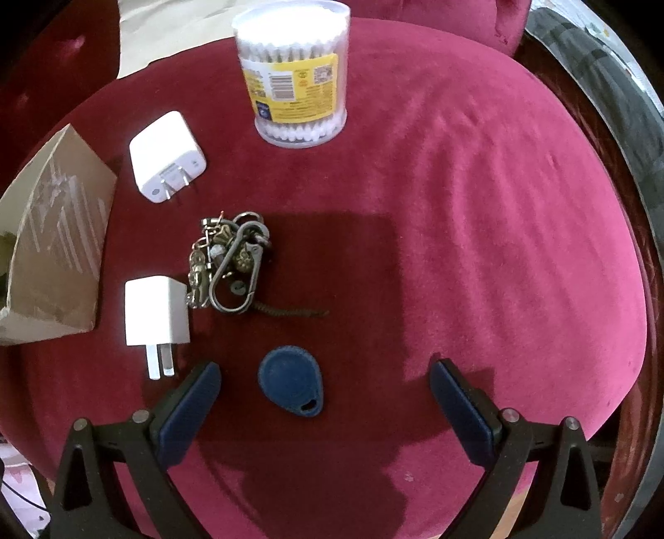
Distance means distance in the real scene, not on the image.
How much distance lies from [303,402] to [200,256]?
8.3 cm

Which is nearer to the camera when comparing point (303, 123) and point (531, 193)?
point (303, 123)

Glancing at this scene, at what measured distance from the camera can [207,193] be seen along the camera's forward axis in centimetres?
12.5

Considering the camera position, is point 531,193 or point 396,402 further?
point 531,193

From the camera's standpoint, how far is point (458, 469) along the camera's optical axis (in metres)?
0.10

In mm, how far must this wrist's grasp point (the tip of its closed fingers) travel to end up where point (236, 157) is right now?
127

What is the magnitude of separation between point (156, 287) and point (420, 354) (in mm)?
121

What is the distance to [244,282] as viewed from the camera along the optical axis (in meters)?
0.11

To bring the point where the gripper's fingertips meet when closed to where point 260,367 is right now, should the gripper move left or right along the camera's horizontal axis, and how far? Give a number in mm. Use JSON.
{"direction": "left", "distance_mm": 29}

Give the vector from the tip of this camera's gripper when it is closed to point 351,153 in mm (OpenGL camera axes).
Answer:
(13, 114, -3)

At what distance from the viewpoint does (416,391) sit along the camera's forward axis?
107 mm

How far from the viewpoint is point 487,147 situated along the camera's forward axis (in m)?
0.14

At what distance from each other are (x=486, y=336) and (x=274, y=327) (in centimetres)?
10.7

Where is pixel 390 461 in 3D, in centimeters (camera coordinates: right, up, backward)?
(3.0, -8.3, -9.9)

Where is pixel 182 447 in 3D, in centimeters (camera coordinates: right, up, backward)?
(-4.9, -5.4, -6.3)

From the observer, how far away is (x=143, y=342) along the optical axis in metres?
0.09

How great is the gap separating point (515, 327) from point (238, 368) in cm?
14.8

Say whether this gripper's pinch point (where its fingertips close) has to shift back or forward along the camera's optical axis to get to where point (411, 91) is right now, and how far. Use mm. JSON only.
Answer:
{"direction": "forward", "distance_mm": 19}

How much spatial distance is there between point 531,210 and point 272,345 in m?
0.19

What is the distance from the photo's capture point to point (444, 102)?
0.15 meters

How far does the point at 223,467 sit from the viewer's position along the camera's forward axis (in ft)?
0.31

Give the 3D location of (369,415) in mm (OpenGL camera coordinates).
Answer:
(19, -58, -104)

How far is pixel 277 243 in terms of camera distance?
0.12 metres

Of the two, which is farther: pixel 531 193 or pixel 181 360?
pixel 531 193

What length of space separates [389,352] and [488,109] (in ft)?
0.75
